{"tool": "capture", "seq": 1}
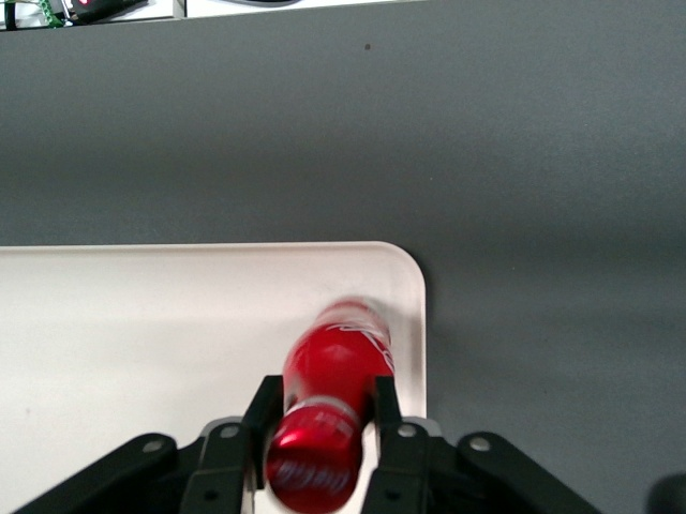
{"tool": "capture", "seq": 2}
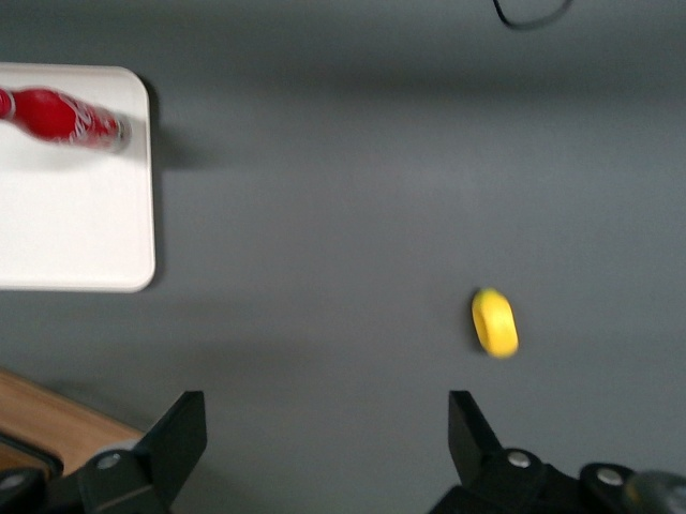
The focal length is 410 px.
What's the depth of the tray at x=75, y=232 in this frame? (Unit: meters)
roughly 0.513 m

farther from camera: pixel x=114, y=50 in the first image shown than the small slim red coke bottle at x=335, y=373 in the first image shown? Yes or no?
yes

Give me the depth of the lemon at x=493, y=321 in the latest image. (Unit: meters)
roughly 0.503 m

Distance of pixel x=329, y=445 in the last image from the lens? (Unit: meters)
roughly 0.573 m

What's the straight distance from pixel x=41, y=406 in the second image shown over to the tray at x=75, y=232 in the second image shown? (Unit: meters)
roughly 0.220 m

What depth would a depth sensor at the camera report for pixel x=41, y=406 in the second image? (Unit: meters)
roughly 0.506 m

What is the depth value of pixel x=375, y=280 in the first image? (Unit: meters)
roughly 0.297 m

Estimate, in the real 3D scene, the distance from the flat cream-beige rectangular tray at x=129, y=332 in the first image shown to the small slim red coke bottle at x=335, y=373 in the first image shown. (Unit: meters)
roughly 0.220 m

